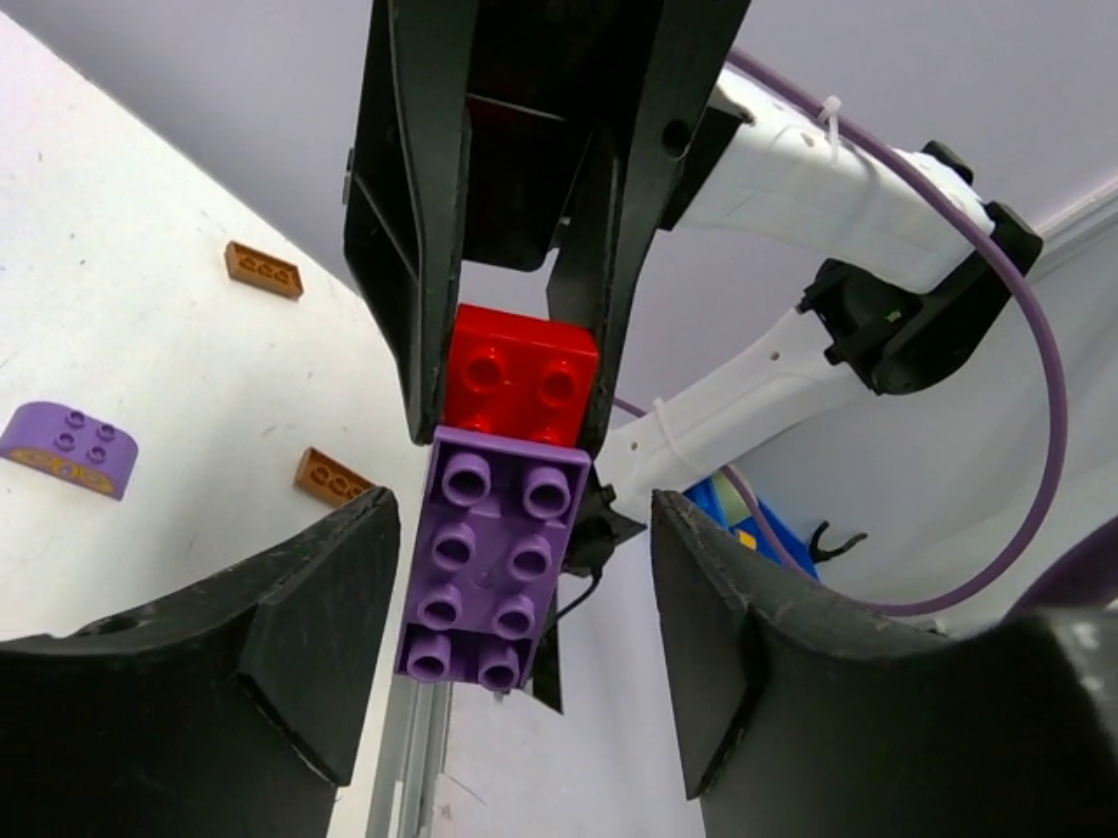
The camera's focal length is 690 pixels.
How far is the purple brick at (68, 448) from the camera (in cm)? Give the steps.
True size ≈ 3.6 cm
Edges: (57, 478), (81, 414)
Apparent size = sqrt((81 - 57)^2 + (478 - 414)^2) = 68 px
Distance = focal length * true size / apparent size = 690 * 3.6 / 68 = 36.5 cm
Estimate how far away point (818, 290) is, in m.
0.455
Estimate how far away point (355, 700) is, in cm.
11.6
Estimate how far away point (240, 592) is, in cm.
8.7
